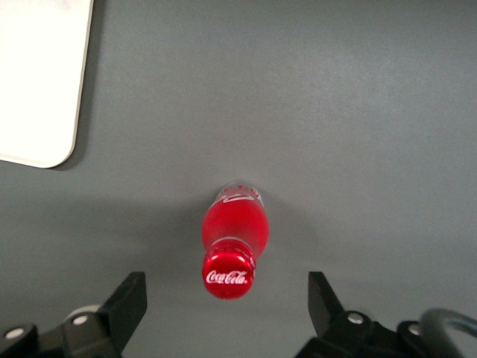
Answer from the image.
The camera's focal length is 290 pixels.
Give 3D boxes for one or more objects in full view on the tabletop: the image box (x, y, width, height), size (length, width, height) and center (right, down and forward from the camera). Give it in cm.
- red Coca-Cola bottle: [202, 182, 67, 117]; [4.3, 3.3, 18.6]; [-0.1, 2.9, 22.3] cm

